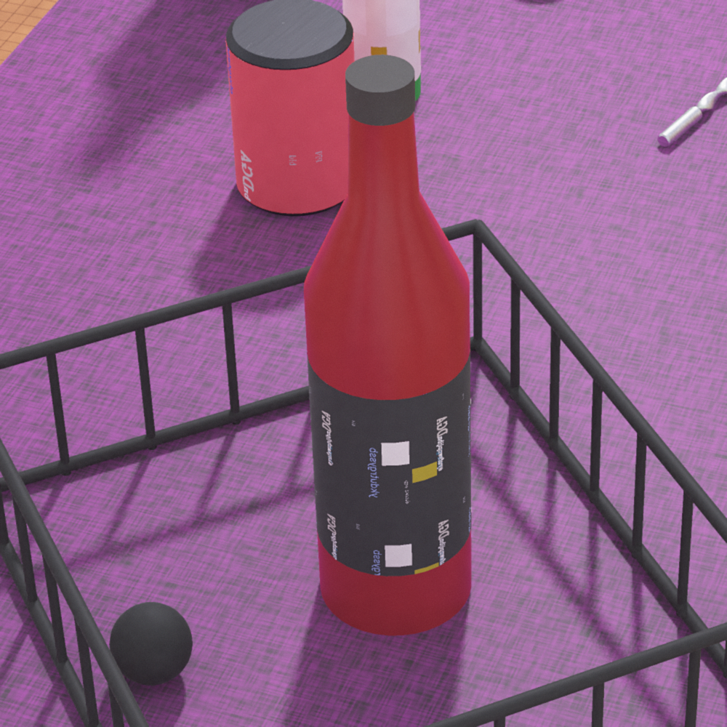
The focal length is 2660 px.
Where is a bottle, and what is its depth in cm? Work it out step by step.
Pixel: (389, 379)
Opposite edges: (306, 345), (469, 344)
Size in pixels = √((469 − 306)² + (345 − 344)²) = 163 px
Real size ≈ 7.5 cm
Distance from the camera = focal length × real size ÷ size in pixels = 2660 × 7.5 ÷ 163 = 122.4 cm
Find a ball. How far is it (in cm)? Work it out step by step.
Pixel: (151, 643)
Opposite edges: (133, 606), (170, 680)
Size in pixels = √((170 − 133)² + (680 − 606)²) = 83 px
Real size ≈ 3.9 cm
Distance from the camera = focal length × real size ÷ size in pixels = 2660 × 3.9 ÷ 83 = 125.0 cm
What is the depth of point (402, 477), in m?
1.24
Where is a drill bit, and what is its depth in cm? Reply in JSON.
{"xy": [691, 116], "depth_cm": 163.3}
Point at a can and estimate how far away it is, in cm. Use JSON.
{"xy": [290, 105], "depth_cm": 152.5}
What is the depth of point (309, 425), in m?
1.43
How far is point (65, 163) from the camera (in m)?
1.63
